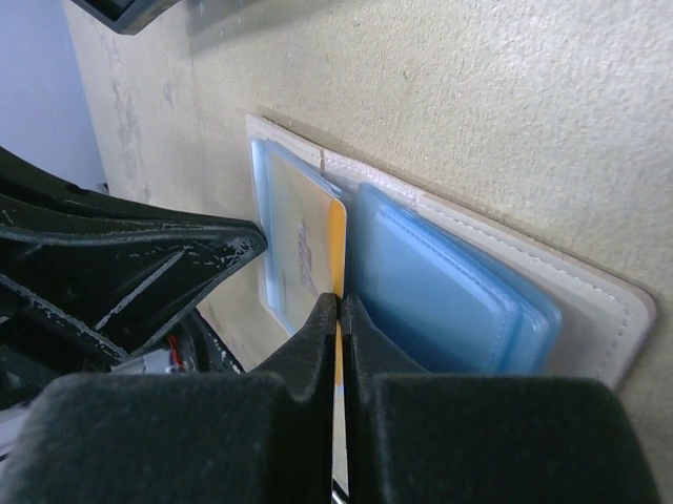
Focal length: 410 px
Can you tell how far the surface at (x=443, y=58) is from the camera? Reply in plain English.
Roughly 10.0 cm from the viewpoint.
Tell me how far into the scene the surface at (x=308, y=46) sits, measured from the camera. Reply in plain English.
Roughly 13.9 cm from the viewpoint.
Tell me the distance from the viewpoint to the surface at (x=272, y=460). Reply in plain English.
3.5 cm from the camera.
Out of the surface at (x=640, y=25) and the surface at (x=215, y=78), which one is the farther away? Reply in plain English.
The surface at (x=215, y=78).
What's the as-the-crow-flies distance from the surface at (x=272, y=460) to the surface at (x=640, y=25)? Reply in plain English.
roughly 8.6 cm
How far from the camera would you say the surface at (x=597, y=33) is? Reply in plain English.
It's roughly 7.3 cm from the lens.
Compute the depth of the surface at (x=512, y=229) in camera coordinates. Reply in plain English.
9.7 cm or so.
